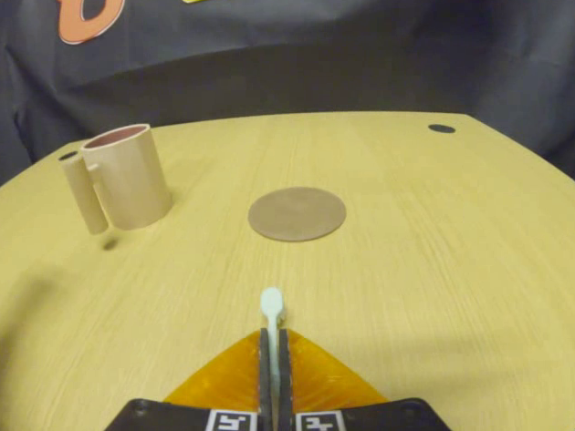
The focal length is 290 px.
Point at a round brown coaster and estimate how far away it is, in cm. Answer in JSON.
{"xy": [297, 212], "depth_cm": 28.3}
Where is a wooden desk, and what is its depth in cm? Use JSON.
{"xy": [439, 271], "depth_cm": 19.5}
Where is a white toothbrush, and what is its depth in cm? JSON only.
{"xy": [271, 305], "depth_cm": 17.1}
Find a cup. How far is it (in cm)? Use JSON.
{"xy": [129, 176], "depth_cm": 24.7}
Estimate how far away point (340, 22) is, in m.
0.497
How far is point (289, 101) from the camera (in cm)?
62.9
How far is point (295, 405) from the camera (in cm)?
7.9
